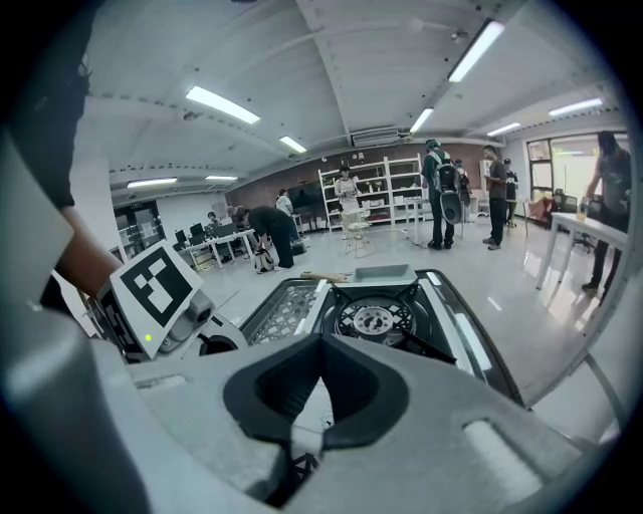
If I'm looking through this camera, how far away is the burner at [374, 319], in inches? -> Close to 9.9 in.
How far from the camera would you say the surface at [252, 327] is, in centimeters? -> 40.1 cm, roughly.
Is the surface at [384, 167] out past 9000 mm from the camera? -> no
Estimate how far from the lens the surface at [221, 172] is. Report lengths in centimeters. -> Estimated at 385.5 cm.
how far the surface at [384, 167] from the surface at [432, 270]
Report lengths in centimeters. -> roughly 452.0 cm
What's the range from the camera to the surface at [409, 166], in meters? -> 3.638 m, roughly.
